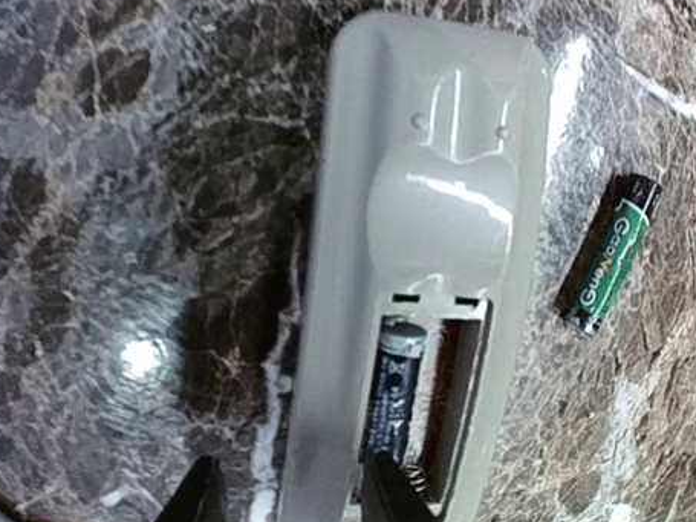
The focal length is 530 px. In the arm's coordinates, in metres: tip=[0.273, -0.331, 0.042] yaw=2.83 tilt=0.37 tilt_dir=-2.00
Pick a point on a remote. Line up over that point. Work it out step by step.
Remote: at (426, 290)
Spot straight below the gripper: (291, 448)
Offset right in the image: about 0.026 m
Offset up in the image: about 0.037 m
Image right, in the arm's axes = (cos(yaw), sin(yaw)) = (cos(2.83), sin(2.83)) = (-0.952, 0.307)
Image up, in the arm's axes = (-sin(yaw), cos(yaw)) = (-0.307, -0.952)
Move = offset right * image right + offset up * image up = 0.026 * (-0.952, 0.307) + 0.037 * (-0.307, -0.952) = (-0.036, -0.027) m
Target = tip + move = (0.273, -0.331) + (-0.036, -0.027) = (0.237, -0.358) m
Distance to move = sqrt((-0.036)^2 + (-0.027)^2) = 0.045 m
Lined up before moving (within 0.02 m)? 0.045 >= 0.02, so no
